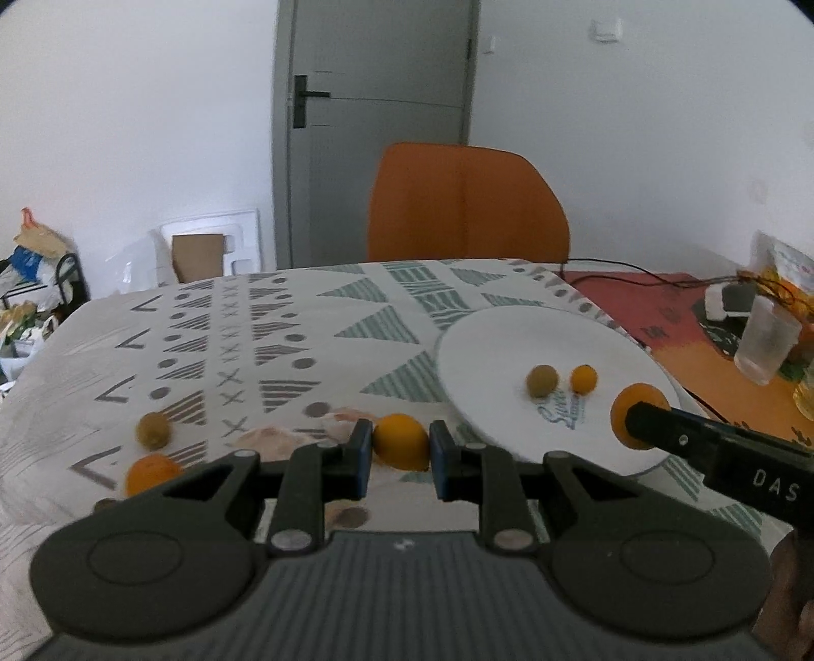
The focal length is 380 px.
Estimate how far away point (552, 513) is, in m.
0.08
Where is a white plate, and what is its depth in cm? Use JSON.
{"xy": [487, 354], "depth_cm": 31.7}
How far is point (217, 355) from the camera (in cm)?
31.3
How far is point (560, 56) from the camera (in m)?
0.93
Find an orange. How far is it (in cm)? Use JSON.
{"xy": [400, 437], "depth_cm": 13.0}
